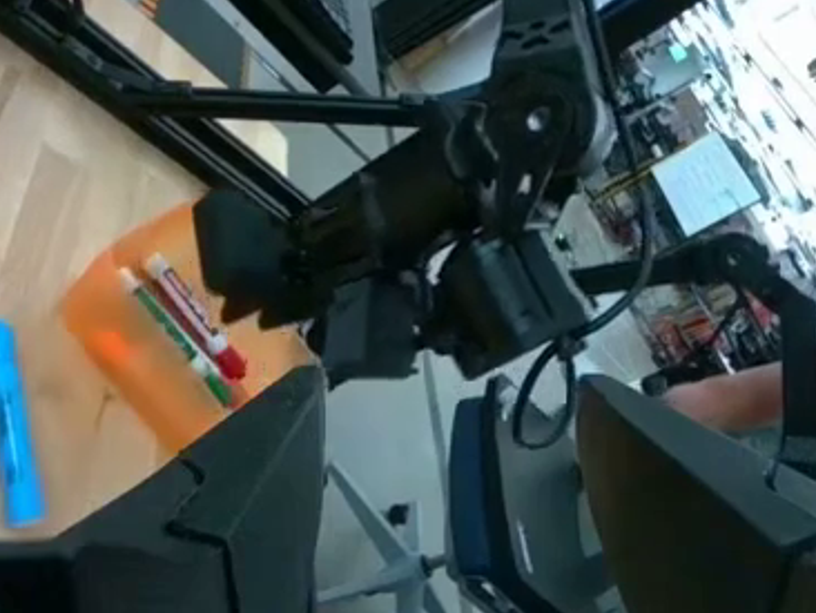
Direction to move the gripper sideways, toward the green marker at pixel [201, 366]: left.
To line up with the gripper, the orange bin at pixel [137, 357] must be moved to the right in this image.
